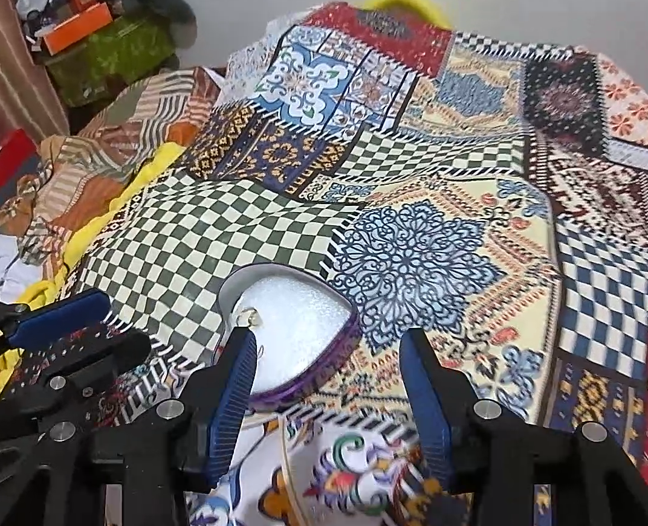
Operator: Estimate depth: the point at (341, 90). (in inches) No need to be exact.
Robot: Looks like 19 in.
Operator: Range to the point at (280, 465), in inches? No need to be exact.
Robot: The depth is 7 in.
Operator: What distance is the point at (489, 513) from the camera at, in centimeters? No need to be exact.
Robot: Close to 5 cm.
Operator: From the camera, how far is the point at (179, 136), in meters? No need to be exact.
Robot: It's roughly 0.81 m from the lens.
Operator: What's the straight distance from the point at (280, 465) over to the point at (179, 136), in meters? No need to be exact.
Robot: Somewhere around 0.81 m.
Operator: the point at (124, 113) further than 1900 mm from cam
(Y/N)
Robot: N
